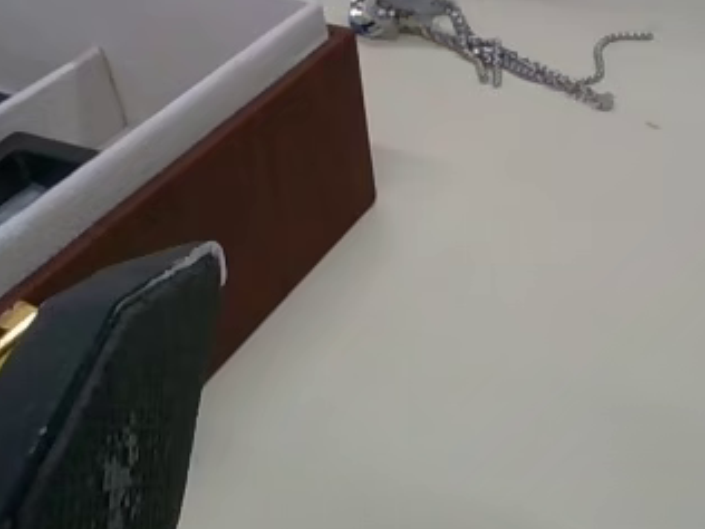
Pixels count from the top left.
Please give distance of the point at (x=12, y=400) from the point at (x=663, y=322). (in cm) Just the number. 14.7
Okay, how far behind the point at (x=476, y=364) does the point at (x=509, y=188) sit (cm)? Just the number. 4.2
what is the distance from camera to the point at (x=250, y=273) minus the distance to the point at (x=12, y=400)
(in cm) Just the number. 12.0
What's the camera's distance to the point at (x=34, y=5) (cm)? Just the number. 24.2
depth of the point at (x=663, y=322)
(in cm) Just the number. 18.4
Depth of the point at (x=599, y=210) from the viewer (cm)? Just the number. 21.4
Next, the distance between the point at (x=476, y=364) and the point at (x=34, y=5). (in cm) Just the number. 15.6
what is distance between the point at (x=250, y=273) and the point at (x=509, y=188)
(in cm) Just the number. 7.5
